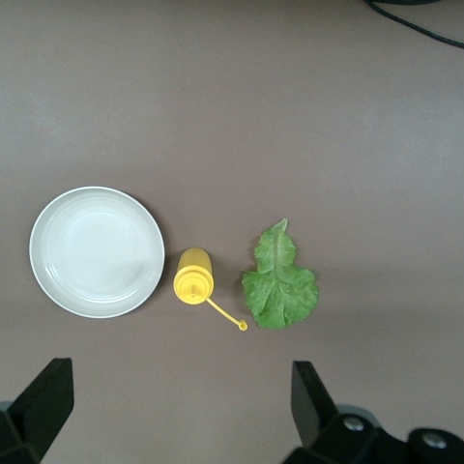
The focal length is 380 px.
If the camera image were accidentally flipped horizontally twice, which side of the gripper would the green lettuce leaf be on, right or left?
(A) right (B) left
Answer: (A)
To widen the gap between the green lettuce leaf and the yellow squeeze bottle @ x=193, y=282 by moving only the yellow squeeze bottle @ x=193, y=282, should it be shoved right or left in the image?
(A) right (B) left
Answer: (B)
